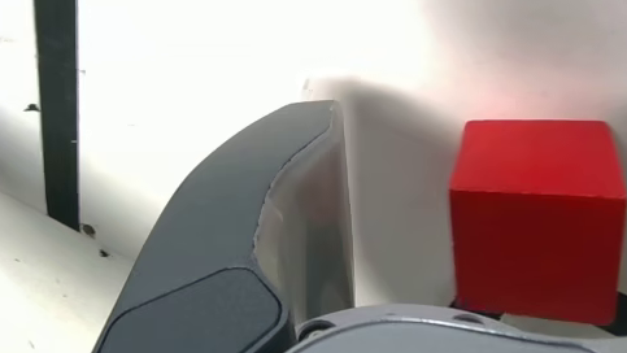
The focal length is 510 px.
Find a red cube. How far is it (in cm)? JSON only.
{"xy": [538, 217], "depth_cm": 11.6}
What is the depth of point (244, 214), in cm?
8.5
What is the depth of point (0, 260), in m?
0.293
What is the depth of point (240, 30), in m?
0.168
